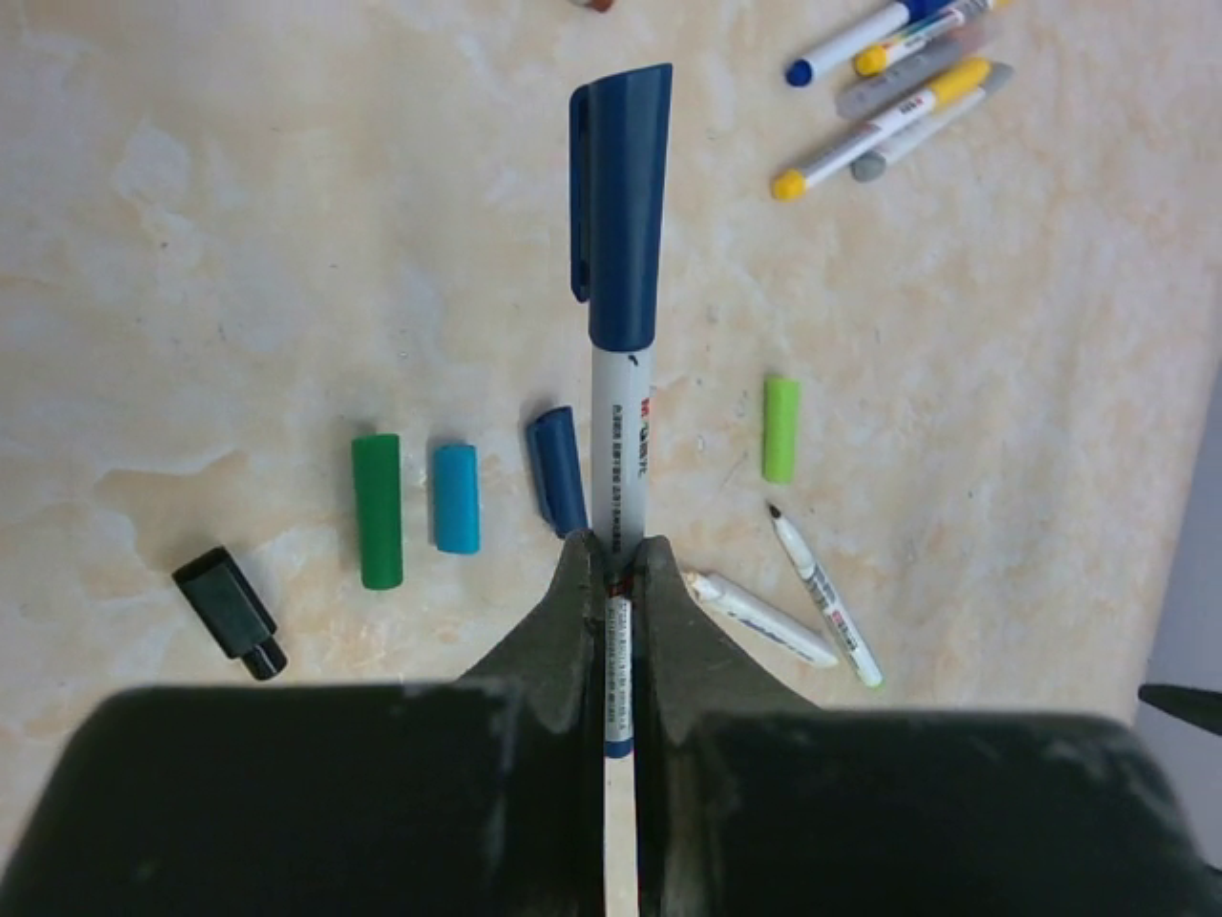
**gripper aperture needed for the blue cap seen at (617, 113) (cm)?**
1.4 centimetres.

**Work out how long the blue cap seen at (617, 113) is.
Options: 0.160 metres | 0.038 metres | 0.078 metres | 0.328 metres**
0.038 metres

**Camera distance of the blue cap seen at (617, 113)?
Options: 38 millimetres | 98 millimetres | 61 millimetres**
98 millimetres

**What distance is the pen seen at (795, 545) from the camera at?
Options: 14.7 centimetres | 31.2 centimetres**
31.2 centimetres

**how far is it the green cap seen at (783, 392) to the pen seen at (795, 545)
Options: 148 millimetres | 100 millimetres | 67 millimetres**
67 millimetres

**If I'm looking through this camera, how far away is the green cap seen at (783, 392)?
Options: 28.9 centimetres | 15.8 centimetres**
28.9 centimetres

